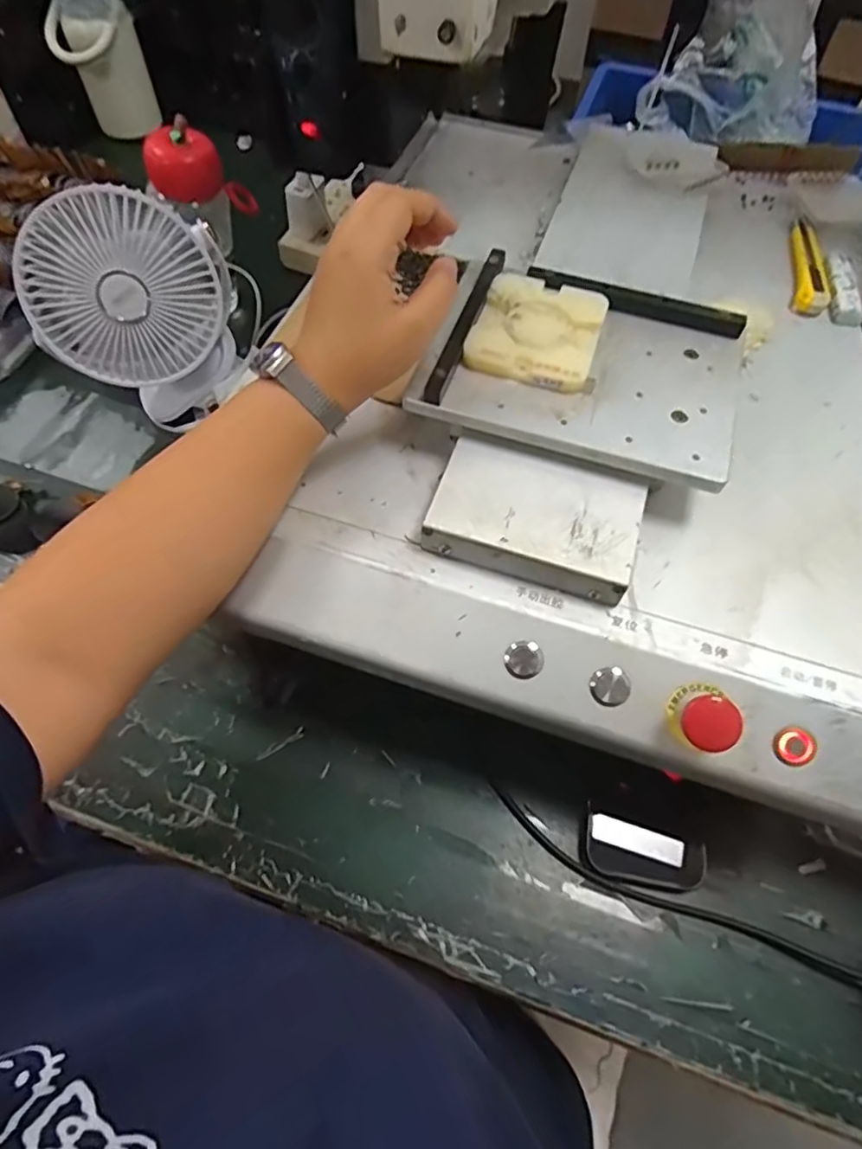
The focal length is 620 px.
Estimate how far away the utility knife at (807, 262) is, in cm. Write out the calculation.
Opposite edges: (804, 221), (806, 317)
Physical size across the line of sight ≈ 8.0 cm
Size in pixels = √((806 - 804)² + (317 - 221)²) = 96 px
Depth = focal length · physical size / size in pixels = 620 · 8.0 / 96 = 51.7 cm
